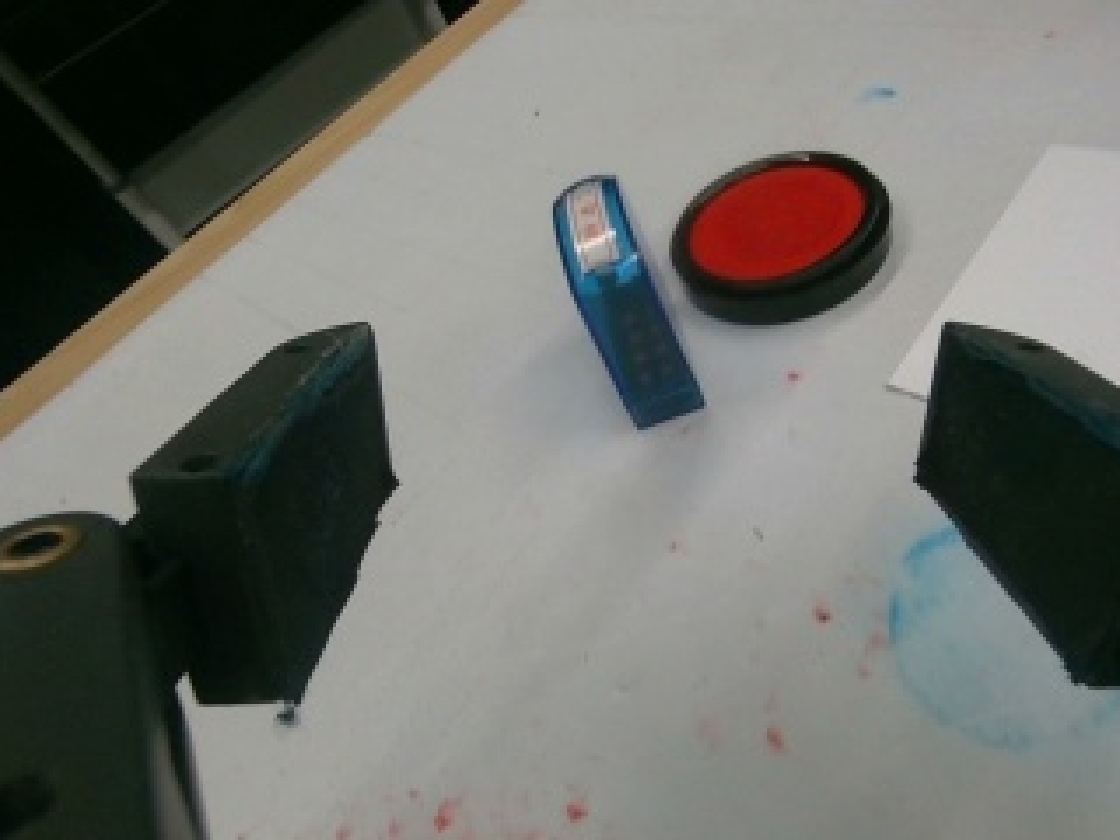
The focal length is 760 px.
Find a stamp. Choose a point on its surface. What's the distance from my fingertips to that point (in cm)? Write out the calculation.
Where the fingertips would meet: pixel (650, 388), depth ≈ 10.8 cm
Stamp: pixel (624, 299), depth ≈ 18.9 cm
Forward = object depth - fingertip depth = 18.9 - 10.8 = 8.1 cm
Right of the fingertips ≈ -0.3 cm
Down from the fingertips ≈ -2.6 cm
Total distance = √(forward² + right² + down²) = √(8.1² + (-0.3)² + (-2.6)²) = 8.5 cm
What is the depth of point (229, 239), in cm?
44.4
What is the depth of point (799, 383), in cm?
21.5
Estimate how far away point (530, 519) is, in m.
0.218
